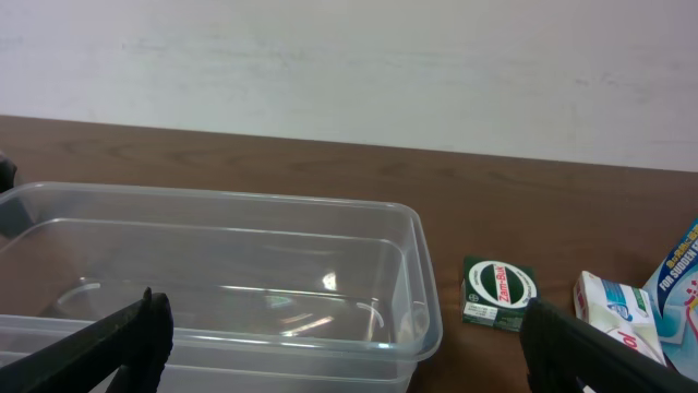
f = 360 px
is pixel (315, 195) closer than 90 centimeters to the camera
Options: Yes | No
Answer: Yes
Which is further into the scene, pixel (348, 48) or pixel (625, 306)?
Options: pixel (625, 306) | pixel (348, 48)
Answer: pixel (348, 48)
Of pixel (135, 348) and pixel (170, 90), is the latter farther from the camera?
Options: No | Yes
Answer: Yes
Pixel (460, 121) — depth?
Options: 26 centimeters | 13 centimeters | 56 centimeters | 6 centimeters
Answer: 56 centimeters
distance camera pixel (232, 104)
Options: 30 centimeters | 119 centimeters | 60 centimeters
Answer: 60 centimeters
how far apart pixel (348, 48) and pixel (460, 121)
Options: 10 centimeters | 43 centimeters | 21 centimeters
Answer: 21 centimeters
